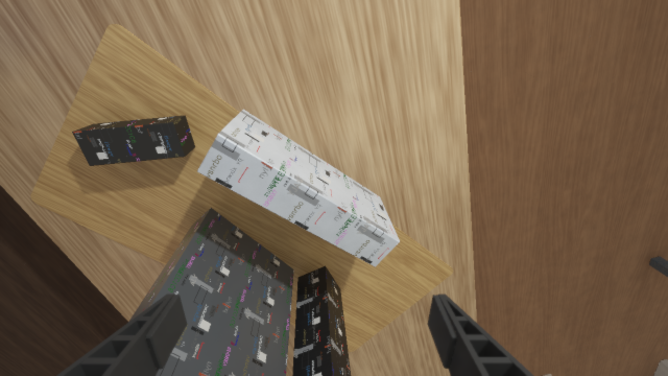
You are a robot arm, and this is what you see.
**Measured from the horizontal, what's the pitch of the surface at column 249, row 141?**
90 degrees

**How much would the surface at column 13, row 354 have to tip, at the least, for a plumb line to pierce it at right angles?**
90 degrees

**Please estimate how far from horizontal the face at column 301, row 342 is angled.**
90 degrees

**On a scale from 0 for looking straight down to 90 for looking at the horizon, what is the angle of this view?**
27 degrees

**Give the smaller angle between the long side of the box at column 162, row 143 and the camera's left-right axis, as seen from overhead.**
5 degrees

